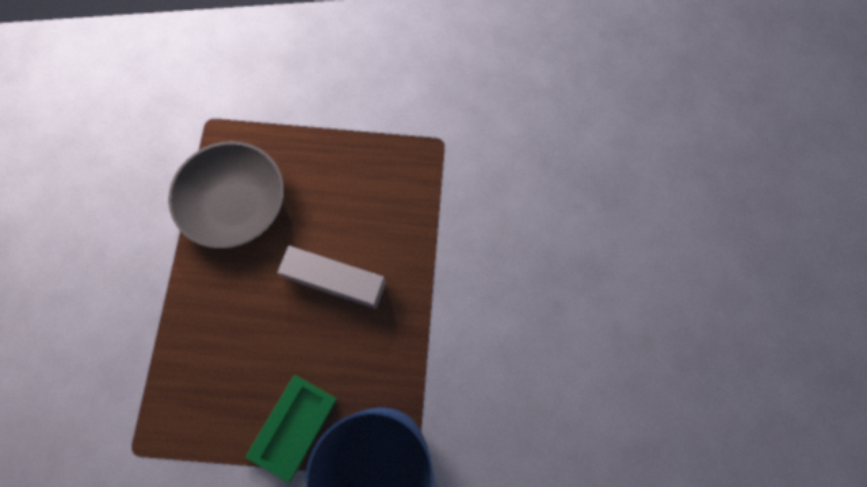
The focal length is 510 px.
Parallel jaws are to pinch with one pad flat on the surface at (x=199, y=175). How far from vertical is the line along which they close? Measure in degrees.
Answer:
44°
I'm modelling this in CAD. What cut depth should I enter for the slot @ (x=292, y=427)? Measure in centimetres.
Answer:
0.6 cm
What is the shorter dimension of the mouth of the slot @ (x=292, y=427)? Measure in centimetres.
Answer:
2.5 cm
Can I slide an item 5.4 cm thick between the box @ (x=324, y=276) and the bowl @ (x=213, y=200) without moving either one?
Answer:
no
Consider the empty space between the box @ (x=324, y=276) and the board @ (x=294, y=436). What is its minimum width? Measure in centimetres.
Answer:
9.1 cm
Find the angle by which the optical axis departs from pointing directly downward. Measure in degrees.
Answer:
16°
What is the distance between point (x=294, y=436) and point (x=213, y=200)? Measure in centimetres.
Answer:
27.0 cm
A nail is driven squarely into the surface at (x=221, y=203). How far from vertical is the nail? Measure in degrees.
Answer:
0°
